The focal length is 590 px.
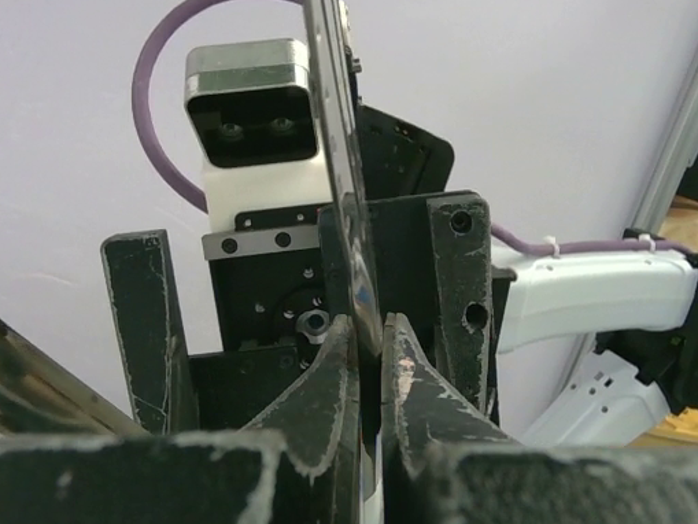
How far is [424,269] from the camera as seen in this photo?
0.714 feet

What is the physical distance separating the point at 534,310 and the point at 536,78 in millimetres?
416

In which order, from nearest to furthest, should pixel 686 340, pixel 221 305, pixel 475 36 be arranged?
pixel 221 305
pixel 686 340
pixel 475 36

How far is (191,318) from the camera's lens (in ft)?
2.287

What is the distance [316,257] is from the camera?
23.0 cm

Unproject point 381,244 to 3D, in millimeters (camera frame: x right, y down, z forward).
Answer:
(12, -6, 216)

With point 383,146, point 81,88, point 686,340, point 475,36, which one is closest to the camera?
point 383,146

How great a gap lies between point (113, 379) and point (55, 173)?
24.3cm

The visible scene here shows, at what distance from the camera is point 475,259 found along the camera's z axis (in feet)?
0.665

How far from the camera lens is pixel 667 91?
717 millimetres

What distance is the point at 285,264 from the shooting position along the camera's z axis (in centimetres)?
23.0

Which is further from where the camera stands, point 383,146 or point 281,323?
point 383,146

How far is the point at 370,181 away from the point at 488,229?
3.50 inches

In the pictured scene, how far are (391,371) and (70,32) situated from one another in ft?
2.057

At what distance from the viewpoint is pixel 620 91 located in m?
0.707

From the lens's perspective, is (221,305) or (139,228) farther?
(139,228)

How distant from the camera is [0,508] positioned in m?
0.033

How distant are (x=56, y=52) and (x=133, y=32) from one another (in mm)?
78

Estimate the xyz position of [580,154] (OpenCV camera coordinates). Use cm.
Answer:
(29.0, -13.5, 72.2)

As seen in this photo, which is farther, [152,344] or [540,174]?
[540,174]

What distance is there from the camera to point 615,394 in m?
0.450

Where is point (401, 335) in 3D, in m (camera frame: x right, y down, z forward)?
(0.011, 0.015, 0.122)

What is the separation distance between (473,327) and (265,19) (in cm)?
52.7
